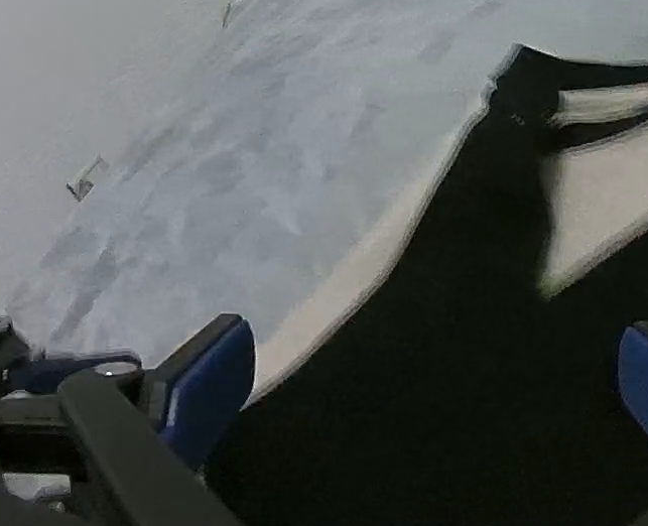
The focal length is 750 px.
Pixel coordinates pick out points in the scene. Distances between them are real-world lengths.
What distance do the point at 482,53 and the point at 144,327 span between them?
0.904ft

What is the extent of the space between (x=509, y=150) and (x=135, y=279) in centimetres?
30.0

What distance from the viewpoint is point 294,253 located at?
16.71 inches

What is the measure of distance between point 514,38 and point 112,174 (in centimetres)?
43.1

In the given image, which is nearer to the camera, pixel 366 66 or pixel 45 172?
pixel 366 66

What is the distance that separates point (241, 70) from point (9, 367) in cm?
44.2

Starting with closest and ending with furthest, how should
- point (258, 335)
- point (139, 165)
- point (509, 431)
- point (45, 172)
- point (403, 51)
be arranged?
point (509, 431) < point (258, 335) < point (403, 51) < point (139, 165) < point (45, 172)

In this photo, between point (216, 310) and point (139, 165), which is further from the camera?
point (139, 165)

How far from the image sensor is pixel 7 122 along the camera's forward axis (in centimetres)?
126.2

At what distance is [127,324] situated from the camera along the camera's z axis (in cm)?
48.8

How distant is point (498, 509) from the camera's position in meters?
0.226

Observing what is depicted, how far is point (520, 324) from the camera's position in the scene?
0.274m

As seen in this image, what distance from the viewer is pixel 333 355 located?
1.082ft

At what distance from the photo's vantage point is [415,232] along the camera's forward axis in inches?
13.55

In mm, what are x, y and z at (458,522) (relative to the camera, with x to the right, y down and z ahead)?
(41, 86, 232)

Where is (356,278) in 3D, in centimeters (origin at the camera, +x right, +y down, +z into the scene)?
(1.5, 0.8, 36.4)

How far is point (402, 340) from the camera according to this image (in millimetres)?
308

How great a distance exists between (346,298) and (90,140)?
113.9cm

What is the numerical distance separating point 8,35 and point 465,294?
122.1cm

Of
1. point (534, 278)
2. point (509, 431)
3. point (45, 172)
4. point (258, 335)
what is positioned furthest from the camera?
point (45, 172)

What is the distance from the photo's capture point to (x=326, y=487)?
10.97 inches

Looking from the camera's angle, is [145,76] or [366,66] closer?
[366,66]

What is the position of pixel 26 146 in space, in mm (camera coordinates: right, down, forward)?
(-548, -195, 1288)
